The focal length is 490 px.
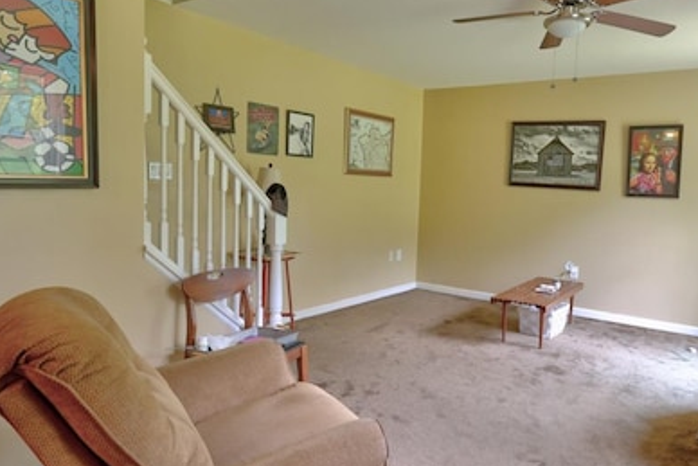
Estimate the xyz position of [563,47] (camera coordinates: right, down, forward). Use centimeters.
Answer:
(171, -147, 366)

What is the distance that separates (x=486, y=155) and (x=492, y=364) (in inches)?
106

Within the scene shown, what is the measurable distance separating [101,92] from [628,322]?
458 centimetres

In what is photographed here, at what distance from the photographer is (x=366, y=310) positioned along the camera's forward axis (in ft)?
16.5

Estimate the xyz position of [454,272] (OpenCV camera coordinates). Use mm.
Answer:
(1277, 469, 5725)

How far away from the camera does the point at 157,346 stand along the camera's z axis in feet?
8.66

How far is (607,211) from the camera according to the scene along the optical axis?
14.8ft

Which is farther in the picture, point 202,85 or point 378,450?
point 202,85

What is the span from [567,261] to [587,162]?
1027 millimetres

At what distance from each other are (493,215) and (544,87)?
1.47m

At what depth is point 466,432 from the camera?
2.57 metres

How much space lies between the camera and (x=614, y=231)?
14.7ft

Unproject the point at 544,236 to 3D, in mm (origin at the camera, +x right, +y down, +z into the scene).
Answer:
(2088, 38, 4965)

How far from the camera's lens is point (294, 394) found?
2.06 meters

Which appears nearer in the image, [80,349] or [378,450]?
[80,349]

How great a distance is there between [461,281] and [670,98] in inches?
114

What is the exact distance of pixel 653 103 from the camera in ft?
13.7

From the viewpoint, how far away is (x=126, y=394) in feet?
3.87

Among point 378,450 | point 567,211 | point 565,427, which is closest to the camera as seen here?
point 378,450

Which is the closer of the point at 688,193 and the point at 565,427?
the point at 565,427

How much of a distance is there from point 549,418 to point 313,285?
263 centimetres

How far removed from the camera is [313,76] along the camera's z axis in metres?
4.56

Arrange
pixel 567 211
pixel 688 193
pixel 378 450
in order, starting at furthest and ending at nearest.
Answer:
pixel 567 211
pixel 688 193
pixel 378 450
